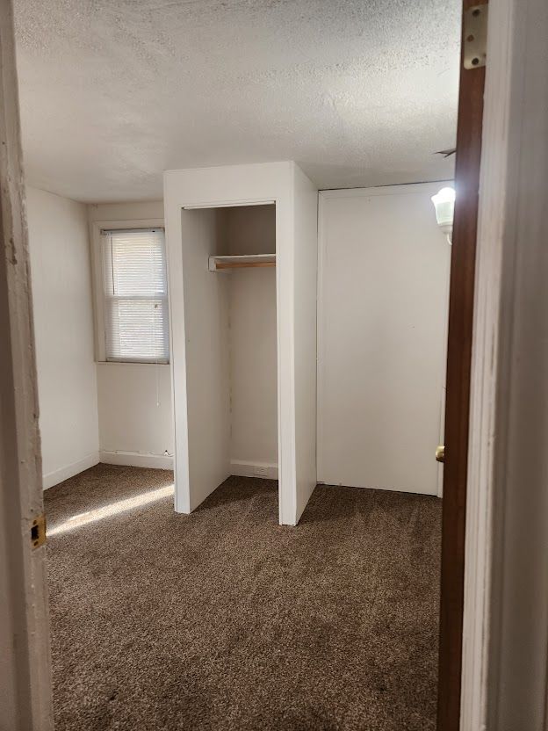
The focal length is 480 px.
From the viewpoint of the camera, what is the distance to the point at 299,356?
3.39m

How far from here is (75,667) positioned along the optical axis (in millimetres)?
2031

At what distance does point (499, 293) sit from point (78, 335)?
4.27 m

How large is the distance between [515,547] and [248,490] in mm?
3435

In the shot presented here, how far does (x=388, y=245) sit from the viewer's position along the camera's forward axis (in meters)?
3.69

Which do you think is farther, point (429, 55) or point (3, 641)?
point (429, 55)

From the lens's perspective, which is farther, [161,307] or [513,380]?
[161,307]

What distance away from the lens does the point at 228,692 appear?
6.19ft

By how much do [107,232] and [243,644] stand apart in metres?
3.60

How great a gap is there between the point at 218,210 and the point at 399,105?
1985 mm

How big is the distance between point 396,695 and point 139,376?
335 centimetres

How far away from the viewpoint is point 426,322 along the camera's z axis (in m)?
3.68

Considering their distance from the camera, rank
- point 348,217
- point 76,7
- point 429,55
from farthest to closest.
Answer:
point 348,217
point 429,55
point 76,7

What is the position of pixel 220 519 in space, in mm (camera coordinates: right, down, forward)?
(-377, 1093, 3402)

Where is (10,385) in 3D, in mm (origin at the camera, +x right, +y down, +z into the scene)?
(-425, 32, 772)

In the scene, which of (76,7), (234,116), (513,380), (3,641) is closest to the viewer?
(513,380)

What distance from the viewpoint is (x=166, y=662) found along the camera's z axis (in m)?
2.04

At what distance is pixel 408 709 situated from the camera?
1.80 metres

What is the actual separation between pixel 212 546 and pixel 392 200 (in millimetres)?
2787

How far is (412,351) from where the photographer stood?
3734mm

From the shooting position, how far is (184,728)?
67.8 inches

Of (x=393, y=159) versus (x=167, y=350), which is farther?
(x=167, y=350)

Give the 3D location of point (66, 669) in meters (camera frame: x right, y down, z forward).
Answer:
(-0.88, 1.28, 2.02)
